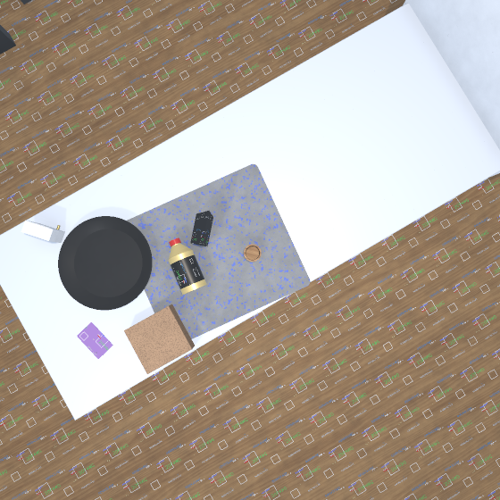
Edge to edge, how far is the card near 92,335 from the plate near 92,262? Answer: Approx. 2.0 inches
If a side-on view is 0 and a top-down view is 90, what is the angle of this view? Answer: Approx. 87 degrees
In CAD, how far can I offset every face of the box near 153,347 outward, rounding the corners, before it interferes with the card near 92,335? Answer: Approx. 2.4 inches
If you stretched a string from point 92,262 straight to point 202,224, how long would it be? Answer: Approx. 12.8 inches
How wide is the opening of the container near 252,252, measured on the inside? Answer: Approx. 1.5 inches
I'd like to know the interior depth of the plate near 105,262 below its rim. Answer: Approx. 0.9 inches
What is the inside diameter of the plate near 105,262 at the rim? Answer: Approx. 9.6 inches
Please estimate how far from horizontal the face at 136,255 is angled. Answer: Approx. 1 degree
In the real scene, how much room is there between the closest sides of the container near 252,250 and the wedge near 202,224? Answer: Approx. 3.9 inches
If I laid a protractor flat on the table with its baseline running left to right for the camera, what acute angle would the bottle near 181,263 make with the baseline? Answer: Approx. 67 degrees
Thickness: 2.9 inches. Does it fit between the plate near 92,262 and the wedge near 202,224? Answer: Yes
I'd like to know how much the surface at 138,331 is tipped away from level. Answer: Approx. 0 degrees
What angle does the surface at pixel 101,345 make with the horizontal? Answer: Approx. 0 degrees
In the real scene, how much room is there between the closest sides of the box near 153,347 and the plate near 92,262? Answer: Approx. 2.2 inches
